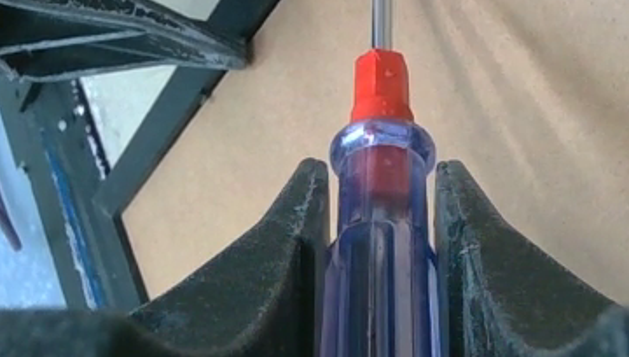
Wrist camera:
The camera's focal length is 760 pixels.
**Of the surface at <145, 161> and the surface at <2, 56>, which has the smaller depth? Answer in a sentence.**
I'd say the surface at <2, 56>.

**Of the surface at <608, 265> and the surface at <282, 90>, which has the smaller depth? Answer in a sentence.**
I'd say the surface at <608, 265>.

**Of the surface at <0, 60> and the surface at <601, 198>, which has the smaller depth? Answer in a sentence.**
I'd say the surface at <601, 198>.

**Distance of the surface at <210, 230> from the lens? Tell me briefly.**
Depth: 315 millimeters.

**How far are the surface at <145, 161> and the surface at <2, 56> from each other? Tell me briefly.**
Best guess: 96 millimeters.

